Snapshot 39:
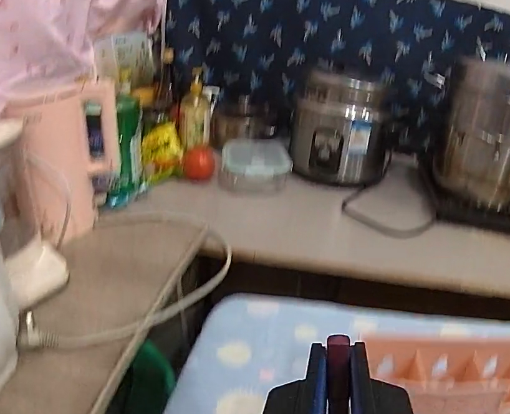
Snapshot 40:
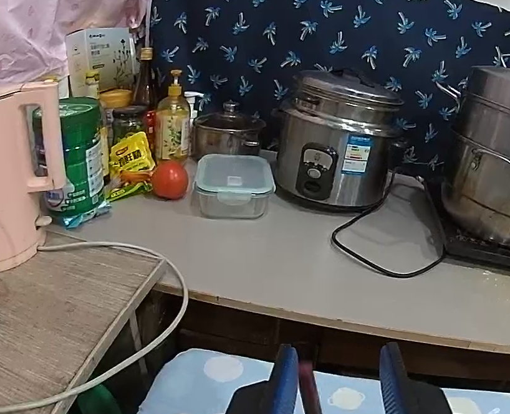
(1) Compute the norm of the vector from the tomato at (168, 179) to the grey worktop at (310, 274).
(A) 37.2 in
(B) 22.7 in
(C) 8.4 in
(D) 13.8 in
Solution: D
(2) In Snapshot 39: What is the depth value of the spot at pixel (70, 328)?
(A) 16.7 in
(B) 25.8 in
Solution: A
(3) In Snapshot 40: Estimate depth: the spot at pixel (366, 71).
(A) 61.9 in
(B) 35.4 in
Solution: B
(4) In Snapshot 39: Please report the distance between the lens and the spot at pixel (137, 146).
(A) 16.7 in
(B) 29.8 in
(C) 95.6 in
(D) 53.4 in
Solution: B
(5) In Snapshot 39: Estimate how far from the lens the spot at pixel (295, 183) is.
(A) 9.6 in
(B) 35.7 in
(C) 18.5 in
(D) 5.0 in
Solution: B
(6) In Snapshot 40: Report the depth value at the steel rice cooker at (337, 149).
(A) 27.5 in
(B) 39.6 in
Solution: A
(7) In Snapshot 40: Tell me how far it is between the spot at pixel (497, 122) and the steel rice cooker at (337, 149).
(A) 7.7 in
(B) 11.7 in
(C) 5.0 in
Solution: B
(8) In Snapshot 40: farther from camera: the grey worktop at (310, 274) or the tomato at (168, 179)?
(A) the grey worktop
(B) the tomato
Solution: B
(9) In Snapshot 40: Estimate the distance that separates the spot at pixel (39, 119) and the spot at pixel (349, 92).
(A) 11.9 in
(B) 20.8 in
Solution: B
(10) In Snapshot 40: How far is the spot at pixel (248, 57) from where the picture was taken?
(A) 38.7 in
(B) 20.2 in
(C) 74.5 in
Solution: A
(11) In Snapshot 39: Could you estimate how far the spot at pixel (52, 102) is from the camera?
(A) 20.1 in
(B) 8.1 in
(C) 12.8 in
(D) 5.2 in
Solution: A
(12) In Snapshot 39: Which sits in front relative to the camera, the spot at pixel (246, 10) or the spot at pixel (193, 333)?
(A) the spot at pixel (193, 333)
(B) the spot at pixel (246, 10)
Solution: A
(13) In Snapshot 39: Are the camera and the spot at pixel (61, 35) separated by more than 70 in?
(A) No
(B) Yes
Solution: A
